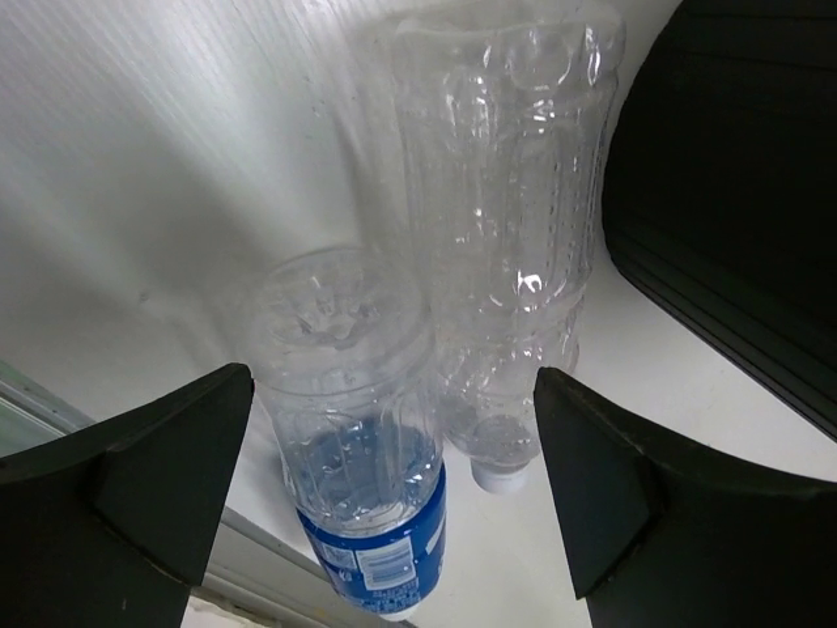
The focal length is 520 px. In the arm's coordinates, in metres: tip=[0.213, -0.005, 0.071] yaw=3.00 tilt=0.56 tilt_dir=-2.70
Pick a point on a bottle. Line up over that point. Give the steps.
Bottle: pixel (338, 339)
Spot straight below the gripper: (322, 285)
Gap right in the image: about 0.003 m
Gap up in the image: about -0.024 m
Image right, in the arm's axes = (cos(yaw), sin(yaw)) = (cos(3.00), sin(3.00)) = (-0.990, 0.141)
Image up, in the arm's axes = (-sin(yaw), cos(yaw)) = (-0.141, -0.990)
Move = gap right * image right + gap up * image up = 0.003 * (-0.990, 0.141) + (-0.024) * (-0.141, -0.990) = (0.000, 0.024) m
New position = tip + move = (0.213, -0.005) + (0.000, 0.024) = (0.213, 0.019) m
Length of the move = sqrt(0.000^2 + 0.024^2) = 0.024 m
Lined up before moving (within 0.02 m)? 0.024 >= 0.02, so no
